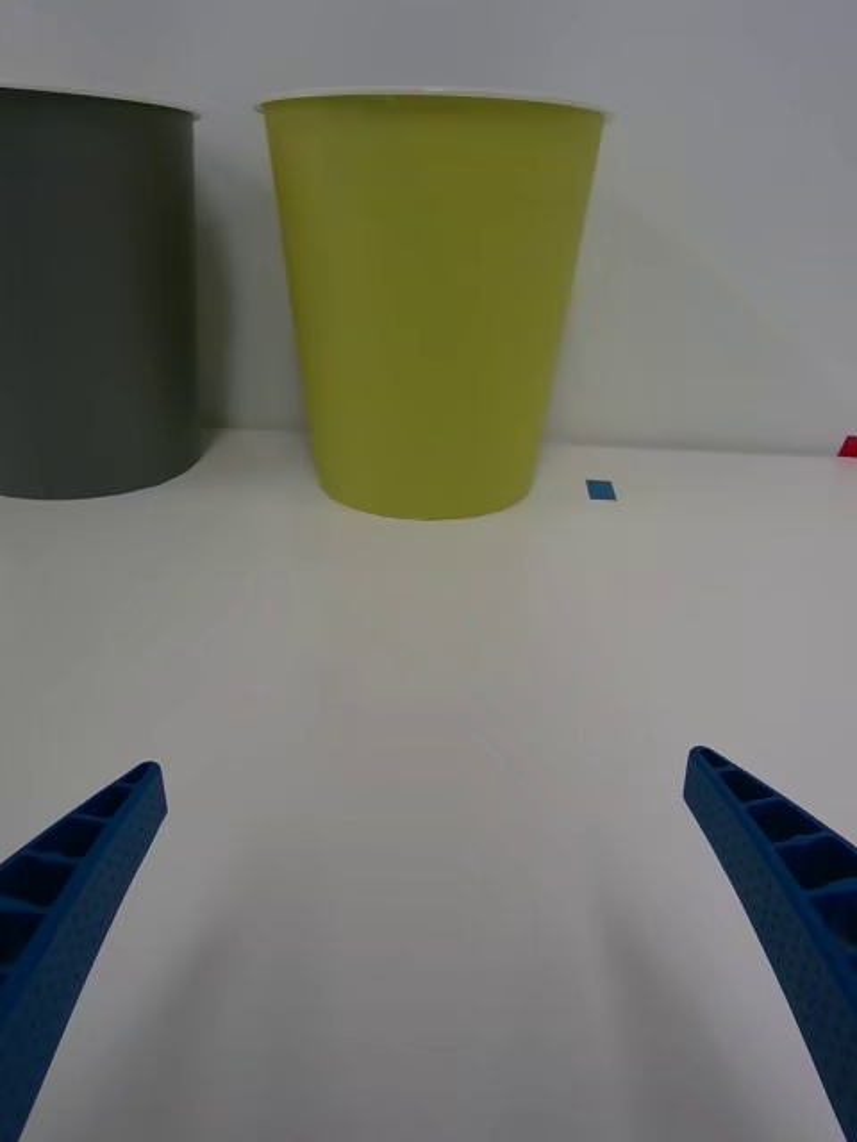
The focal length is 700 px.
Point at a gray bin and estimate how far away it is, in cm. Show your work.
Location: (90, 295)
Edge pixels: (104, 99), (104, 495)
Apparent span = 495 − 99 = 396 px
Actual span ≈ 22.8 cm
Depth = focal length × actual span ÷ apparent span = 700 × 22.8 ÷ 396 = 40.3 cm
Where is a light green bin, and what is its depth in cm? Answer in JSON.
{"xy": [431, 306], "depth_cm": 37.9}
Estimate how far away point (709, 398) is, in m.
0.58
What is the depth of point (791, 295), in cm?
53.3
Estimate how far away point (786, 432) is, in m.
0.59
